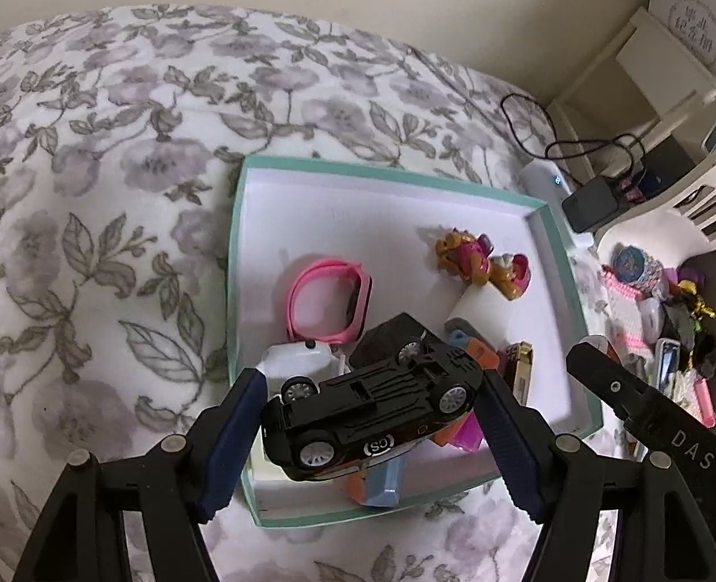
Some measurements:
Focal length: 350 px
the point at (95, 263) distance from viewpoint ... 0.188 m
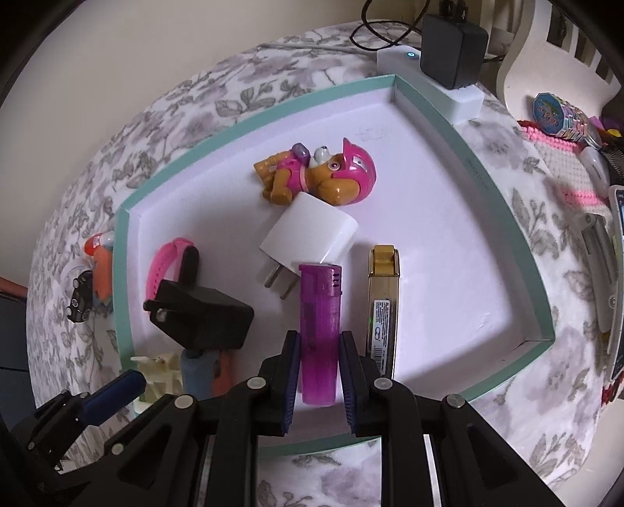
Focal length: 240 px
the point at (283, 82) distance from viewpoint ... 0.206 m
